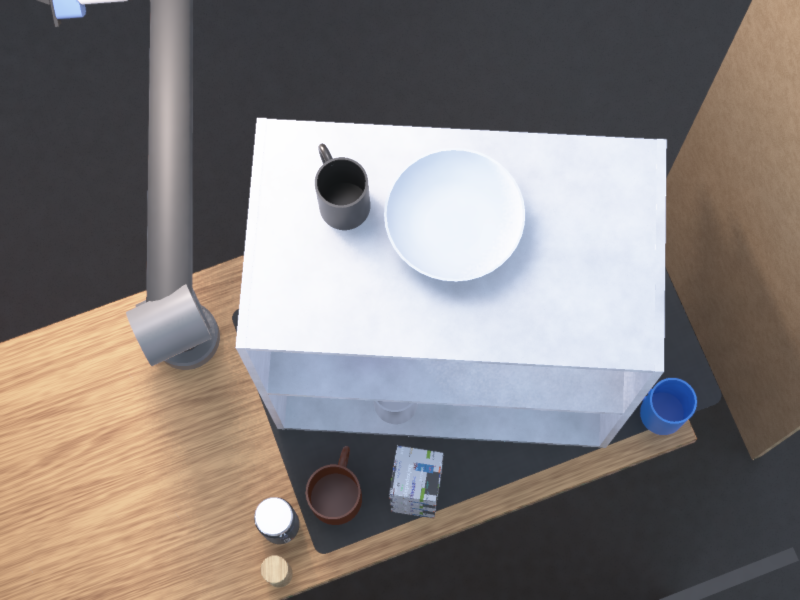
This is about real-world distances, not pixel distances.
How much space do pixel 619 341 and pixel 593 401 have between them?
27.0 centimetres

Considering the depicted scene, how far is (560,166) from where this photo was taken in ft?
5.94

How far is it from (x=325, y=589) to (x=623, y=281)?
4.642ft

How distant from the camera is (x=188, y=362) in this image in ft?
7.47

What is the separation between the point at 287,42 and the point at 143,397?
4.141 ft

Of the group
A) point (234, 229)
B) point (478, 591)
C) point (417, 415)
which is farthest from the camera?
point (234, 229)

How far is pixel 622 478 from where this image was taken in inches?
118.76

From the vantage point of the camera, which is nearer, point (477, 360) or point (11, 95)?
point (477, 360)

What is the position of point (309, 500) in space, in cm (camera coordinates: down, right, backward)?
(31.0, -14.0, -219.7)

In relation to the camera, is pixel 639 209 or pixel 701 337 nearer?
pixel 639 209

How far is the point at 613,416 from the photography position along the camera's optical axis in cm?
210.3

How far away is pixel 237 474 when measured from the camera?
2264 millimetres

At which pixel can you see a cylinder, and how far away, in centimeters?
[276,571], 213.6 centimeters

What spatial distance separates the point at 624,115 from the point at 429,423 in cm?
124.1

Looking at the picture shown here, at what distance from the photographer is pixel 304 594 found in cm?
295.9

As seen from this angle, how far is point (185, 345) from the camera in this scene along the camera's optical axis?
75.46 inches

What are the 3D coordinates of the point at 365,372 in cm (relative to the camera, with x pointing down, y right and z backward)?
(10.3, -4.9, -201.7)

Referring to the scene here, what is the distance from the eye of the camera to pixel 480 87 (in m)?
3.26
